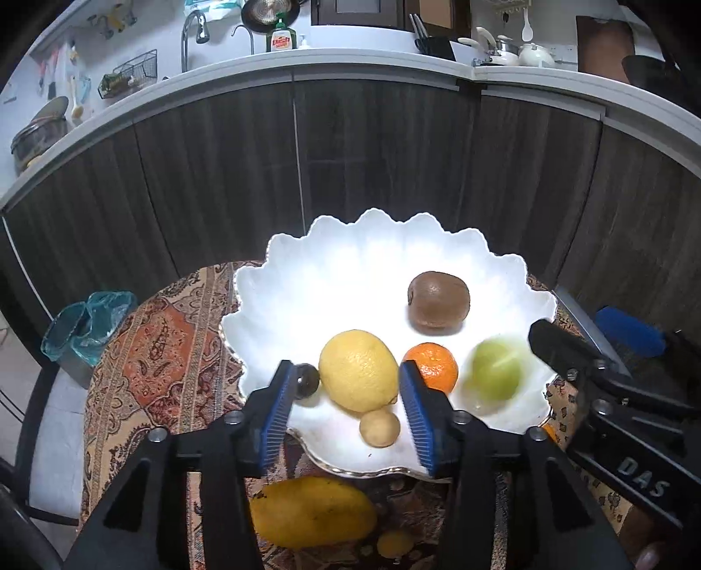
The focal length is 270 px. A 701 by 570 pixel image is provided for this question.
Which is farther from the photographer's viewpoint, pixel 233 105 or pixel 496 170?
pixel 496 170

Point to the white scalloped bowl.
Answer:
(351, 262)

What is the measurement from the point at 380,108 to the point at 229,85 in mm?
343

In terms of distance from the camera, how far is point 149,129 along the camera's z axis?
410mm

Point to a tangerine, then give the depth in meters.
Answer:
[432,368], 0.185 meters

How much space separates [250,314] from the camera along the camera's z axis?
214 mm

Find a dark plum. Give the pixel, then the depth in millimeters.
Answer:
[307,381], 178 millimeters

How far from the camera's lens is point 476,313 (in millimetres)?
261

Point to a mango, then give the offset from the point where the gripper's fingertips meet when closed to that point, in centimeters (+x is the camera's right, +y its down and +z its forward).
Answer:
[313, 513], offset (-1.9, 8.7, -1.4)

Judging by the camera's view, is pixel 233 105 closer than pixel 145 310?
No

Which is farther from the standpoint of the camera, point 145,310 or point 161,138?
point 161,138

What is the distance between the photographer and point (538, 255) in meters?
0.434

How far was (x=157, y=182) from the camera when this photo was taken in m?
0.504

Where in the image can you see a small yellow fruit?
(394, 544)

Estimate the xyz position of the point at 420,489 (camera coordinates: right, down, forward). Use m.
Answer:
(0.051, 0.134, 0.150)

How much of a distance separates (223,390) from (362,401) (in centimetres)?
12.8

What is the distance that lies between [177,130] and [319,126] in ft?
1.105

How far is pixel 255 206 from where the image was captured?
0.613 meters

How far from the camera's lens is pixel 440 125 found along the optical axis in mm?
543

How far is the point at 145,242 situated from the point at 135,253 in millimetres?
58

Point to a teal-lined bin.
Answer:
[83, 325]

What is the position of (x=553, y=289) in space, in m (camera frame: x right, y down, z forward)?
(0.395, -0.017, 0.410)

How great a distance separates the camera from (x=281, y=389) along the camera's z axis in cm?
9.6
